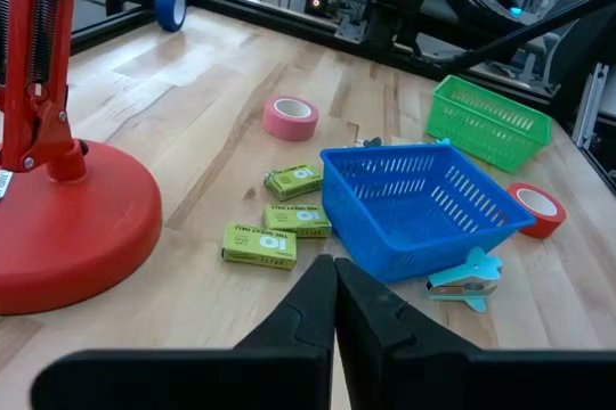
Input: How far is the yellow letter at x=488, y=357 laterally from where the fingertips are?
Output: No yellow letter visible.
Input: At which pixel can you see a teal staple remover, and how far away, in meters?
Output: x=464, y=279, 0.312m
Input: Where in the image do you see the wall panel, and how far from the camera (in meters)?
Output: Not visible.
